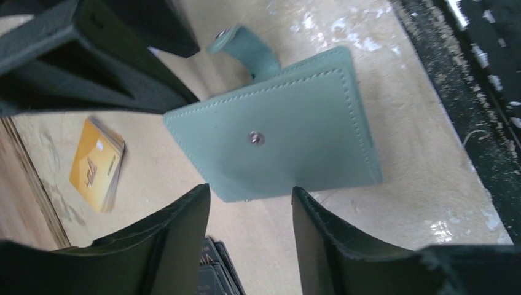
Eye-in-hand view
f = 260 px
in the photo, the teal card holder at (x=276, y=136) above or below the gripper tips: Above.
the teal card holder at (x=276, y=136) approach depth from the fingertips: 0.5 in.
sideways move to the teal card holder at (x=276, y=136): Right: 0.5 in.
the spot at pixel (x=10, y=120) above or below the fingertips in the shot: Above.
